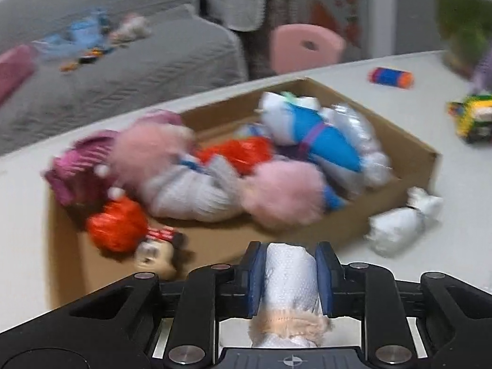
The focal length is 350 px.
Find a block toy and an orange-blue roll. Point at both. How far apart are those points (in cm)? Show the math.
Block toy: pixel (479, 119), depth ≈ 36.7 cm
Orange-blue roll: pixel (391, 78), depth ≈ 54.6 cm
Gap in the image plane ≈ 10.8 cm
Depth gap = 54.6 - 36.7 = 17.9 cm
Distance = sqrt(gap in the image plane^2 + depth gap^2) = sqrt(10.8^2 + 17.9^2) = 20.9 cm
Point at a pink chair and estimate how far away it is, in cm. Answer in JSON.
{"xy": [307, 47], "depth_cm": 91.6}
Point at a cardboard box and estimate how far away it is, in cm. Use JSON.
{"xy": [415, 156], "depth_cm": 31.4}
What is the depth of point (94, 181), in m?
0.290
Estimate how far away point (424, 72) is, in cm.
60.0
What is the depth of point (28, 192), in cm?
36.4
